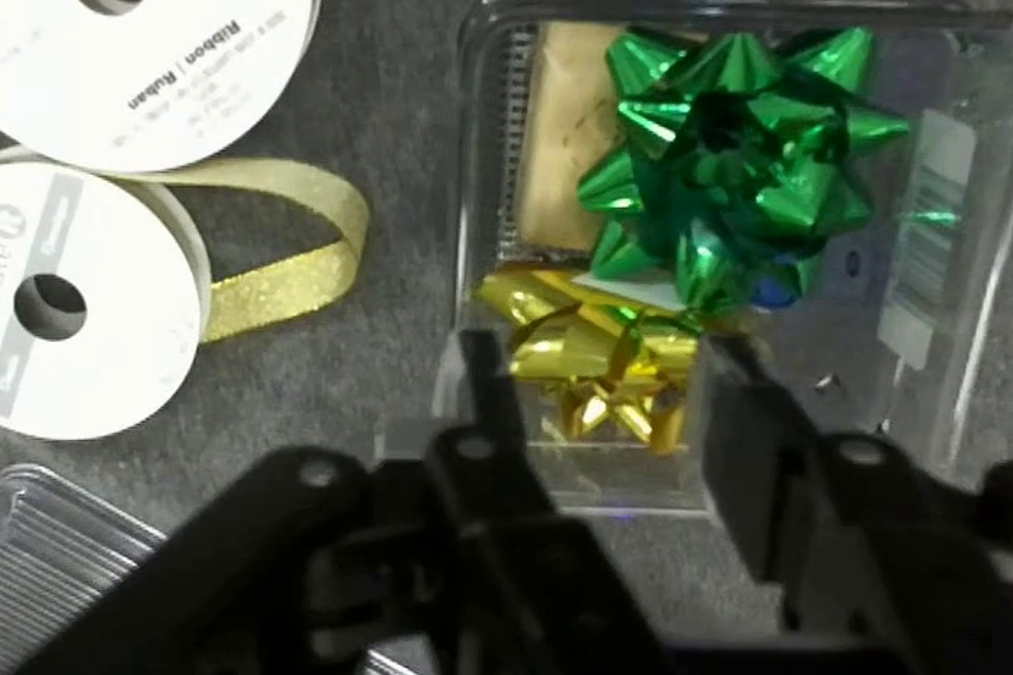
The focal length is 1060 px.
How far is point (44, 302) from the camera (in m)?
0.305
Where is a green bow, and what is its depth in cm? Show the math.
Location: (720, 188)
Edge pixels: (743, 33), (743, 303)
Size in the image = 303 - 33 = 270 px
True size ~ 5.6 cm
Distance = focal length * true size / size in the image = 1060 * 5.6 / 270 = 22.0 cm
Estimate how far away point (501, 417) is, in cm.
13.6
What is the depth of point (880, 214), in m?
0.221
